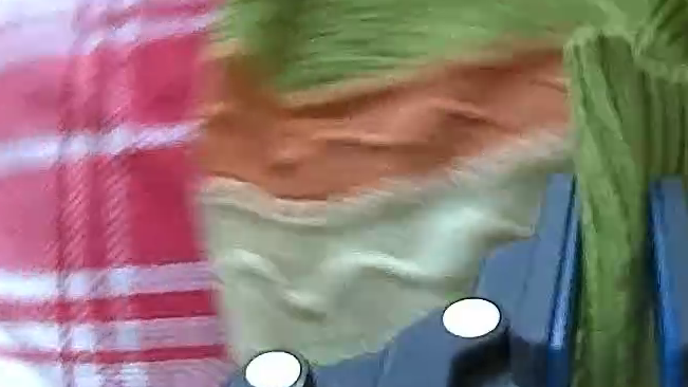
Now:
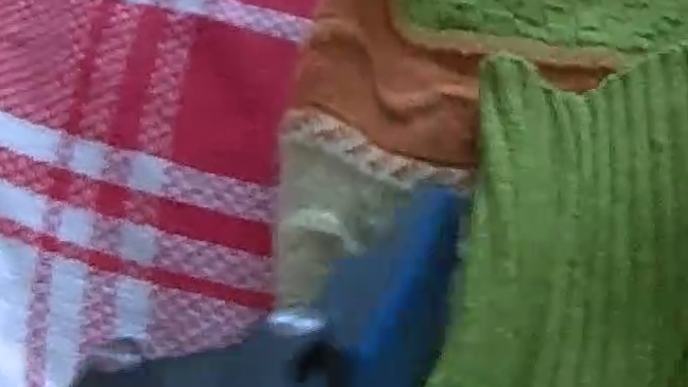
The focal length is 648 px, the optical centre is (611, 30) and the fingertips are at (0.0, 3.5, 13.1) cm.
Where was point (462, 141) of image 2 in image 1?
[348, 174]
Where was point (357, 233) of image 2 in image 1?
[280, 267]
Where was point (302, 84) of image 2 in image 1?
[202, 164]
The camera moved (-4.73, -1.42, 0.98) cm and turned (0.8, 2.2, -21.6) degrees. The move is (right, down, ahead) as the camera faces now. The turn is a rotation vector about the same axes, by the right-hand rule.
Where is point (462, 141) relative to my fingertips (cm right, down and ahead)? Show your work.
Same point in image 1: (348, 174)
Lens distortion: too large to triangulate
Depth: about 13.6 cm
Right of the camera = (x - centre x) * depth / focal length = (462 - 611) * 13.6 / 648 = -3.1 cm
Down from the camera = (y - centre y) * depth / focal length = (141 - 30) * 13.6 / 648 = 2.3 cm
Offset = (right, down, depth) - fingertips = (-3.1, 2.3, 13.6) - (0.0, 3.5, 13.1) = (-3.1, -1.2, 0.5) cm
Would the fingertips close on that exact spot? maybe
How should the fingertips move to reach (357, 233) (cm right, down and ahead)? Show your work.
Same point in image 1: (280, 267)
Lens distortion: too large to triangulate
Depth: about 11.1 cm
Right of the camera: about -4.8 cm
Down from the camera: about 3.8 cm
Offset = (right, down, depth) - fingertips = (-4.8, 3.8, 11.1) - (0.0, 3.5, 13.1) = (-4.8, 0.3, -2.0) cm
Would the fingertips close on that exact spot? maybe
